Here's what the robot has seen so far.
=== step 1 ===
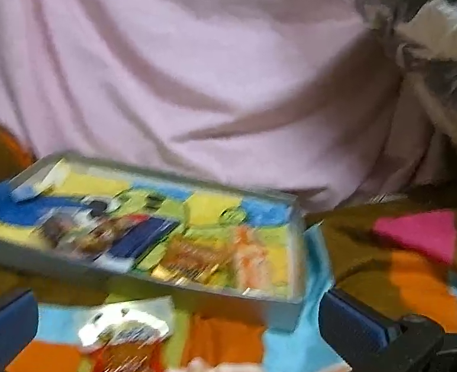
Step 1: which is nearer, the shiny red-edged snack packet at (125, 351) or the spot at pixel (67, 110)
The shiny red-edged snack packet at (125, 351)
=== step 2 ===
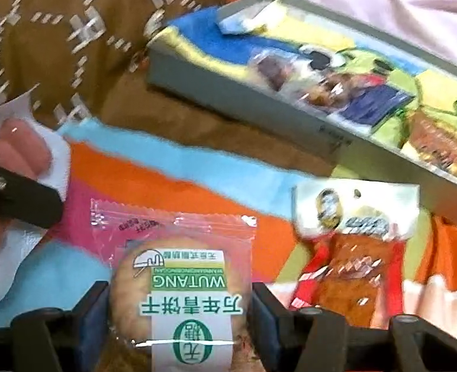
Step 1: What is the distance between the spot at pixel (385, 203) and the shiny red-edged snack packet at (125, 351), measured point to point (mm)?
365 mm
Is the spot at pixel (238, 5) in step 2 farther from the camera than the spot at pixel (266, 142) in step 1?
No
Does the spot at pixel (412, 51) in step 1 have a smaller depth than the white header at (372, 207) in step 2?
No
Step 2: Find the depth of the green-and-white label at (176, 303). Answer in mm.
124 mm
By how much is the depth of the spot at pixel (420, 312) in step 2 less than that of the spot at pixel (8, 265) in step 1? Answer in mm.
162 mm
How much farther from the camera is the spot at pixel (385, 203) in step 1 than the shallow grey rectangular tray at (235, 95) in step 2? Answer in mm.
209 mm
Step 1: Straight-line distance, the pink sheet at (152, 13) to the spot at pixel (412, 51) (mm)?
367 mm
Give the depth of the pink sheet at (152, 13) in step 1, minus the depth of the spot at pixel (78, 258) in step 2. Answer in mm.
363 mm
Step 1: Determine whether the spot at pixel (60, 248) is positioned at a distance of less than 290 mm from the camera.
No
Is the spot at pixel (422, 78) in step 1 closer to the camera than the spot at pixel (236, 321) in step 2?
No
